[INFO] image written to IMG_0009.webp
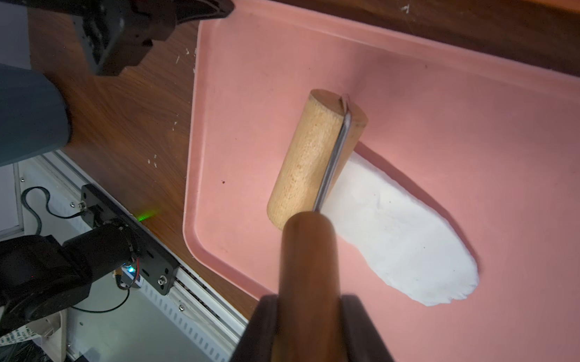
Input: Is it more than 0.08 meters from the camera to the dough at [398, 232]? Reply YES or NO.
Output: YES
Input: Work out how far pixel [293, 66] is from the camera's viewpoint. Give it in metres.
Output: 0.194
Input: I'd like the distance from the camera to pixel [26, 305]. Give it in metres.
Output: 0.268
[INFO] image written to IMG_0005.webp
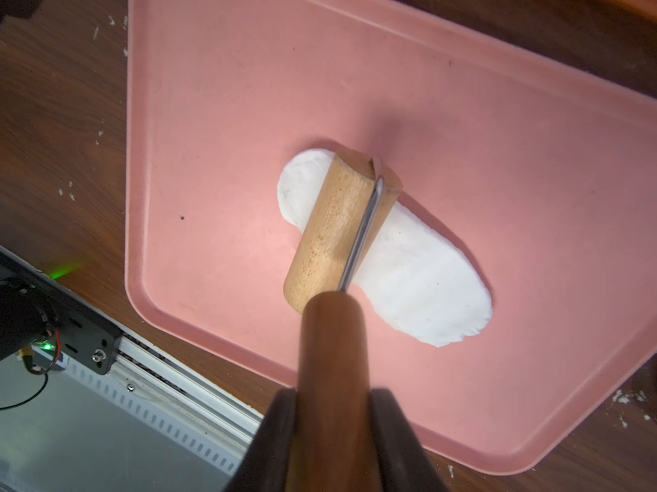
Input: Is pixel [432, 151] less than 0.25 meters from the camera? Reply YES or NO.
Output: YES
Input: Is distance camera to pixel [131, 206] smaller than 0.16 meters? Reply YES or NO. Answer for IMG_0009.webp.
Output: NO
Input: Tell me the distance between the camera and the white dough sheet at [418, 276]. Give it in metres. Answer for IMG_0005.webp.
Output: 0.201
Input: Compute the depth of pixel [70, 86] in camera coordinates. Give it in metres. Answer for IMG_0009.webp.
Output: 0.327
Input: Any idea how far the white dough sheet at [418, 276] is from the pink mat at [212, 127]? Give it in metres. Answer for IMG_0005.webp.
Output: 0.178
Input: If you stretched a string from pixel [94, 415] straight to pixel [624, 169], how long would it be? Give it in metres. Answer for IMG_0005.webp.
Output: 0.563
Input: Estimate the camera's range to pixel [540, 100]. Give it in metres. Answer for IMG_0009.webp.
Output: 0.143
